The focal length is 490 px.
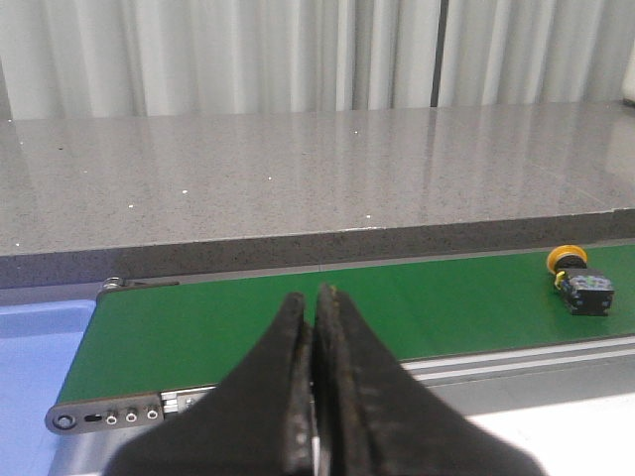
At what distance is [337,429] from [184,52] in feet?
3.682

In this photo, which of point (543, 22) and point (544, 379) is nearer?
point (544, 379)

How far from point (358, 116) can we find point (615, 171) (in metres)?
0.551

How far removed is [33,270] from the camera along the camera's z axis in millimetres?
527

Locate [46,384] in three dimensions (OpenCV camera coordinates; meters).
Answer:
(-0.262, 0.162, 0.472)

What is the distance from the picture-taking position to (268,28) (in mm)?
1110

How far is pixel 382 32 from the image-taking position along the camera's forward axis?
1.128 meters

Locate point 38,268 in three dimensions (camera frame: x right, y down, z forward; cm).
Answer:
(-30.1, 5.6, 52.8)

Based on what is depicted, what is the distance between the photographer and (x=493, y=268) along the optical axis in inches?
20.79

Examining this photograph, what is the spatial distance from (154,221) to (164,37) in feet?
2.003

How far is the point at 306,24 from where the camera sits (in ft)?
3.585

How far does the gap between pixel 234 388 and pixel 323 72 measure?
1.152 meters

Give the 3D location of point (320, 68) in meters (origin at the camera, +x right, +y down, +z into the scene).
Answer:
(0.006, -0.351, 1.162)

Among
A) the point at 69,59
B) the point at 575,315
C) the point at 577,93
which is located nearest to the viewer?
the point at 575,315

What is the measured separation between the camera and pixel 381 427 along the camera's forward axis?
0.065 metres

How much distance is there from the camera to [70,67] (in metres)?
1.056

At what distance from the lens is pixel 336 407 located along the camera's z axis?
8.4 centimetres

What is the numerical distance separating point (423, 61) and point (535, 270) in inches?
30.73

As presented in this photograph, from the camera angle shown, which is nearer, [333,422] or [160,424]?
[160,424]

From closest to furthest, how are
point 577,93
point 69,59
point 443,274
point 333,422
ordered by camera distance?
point 333,422 < point 443,274 < point 69,59 < point 577,93

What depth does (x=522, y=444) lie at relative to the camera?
16.17 inches

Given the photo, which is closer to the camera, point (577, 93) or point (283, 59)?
point (283, 59)

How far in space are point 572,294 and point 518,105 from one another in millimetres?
895
